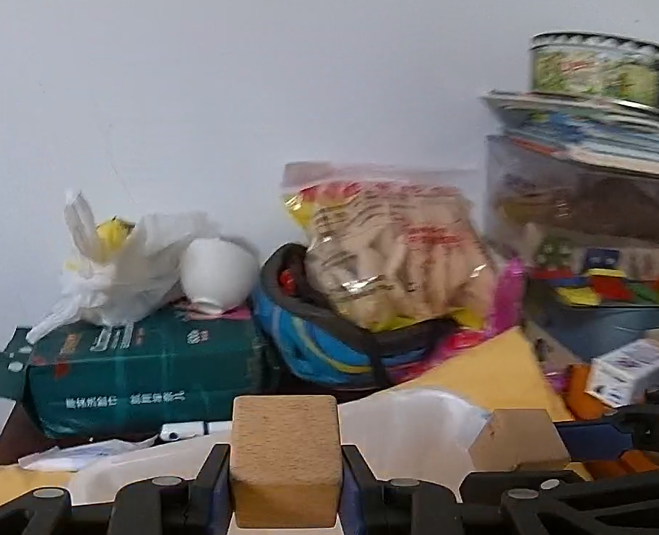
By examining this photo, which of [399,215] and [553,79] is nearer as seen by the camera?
[553,79]

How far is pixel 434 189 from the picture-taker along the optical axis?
689 millimetres

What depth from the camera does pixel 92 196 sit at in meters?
0.64

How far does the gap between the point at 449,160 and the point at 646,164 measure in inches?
12.50

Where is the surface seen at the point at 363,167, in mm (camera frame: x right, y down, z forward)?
(45, -133, 711)

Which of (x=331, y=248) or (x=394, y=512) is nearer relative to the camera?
(x=394, y=512)

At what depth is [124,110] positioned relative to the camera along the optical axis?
0.62 m

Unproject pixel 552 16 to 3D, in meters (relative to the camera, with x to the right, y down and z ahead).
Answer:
(0.333, -0.379, 0.693)

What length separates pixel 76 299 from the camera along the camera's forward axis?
536 mm

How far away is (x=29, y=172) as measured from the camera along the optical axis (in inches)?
24.07

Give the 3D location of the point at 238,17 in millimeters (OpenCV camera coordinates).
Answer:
(-106, -314, 615)

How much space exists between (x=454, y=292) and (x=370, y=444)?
276 mm

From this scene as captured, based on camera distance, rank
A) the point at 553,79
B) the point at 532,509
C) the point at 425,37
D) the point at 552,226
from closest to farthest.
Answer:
1. the point at 532,509
2. the point at 553,79
3. the point at 552,226
4. the point at 425,37

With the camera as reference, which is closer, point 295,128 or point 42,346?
point 42,346

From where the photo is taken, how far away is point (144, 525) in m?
0.08

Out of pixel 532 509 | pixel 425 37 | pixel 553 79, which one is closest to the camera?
pixel 532 509

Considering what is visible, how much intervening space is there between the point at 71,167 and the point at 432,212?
0.45 metres

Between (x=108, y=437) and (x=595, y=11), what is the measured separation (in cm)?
89.8

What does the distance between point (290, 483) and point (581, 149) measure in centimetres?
45.6

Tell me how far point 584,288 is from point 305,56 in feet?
1.42

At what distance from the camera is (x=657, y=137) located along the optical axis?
1.496ft

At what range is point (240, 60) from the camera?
0.63 m

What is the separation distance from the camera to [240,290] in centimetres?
62.0
